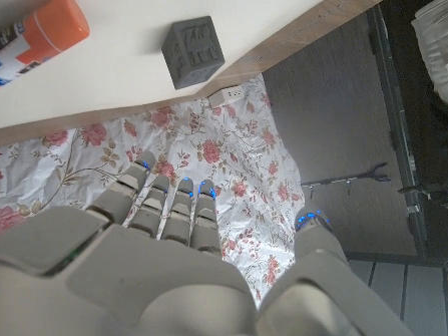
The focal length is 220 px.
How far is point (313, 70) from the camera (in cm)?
168.2
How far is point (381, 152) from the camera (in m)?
1.64
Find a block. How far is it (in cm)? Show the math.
Pixel: (191, 49)
Edges: (166, 59), (218, 43)
Size in pixels = sqrt((218 - 166)^2 + (59 - 43)^2) = 54 px
Physical size: about 6.6 cm
Depth = focal length * physical size / size in pixels = 220 * 6.6 / 54 = 26.9 cm
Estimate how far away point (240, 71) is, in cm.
67.7
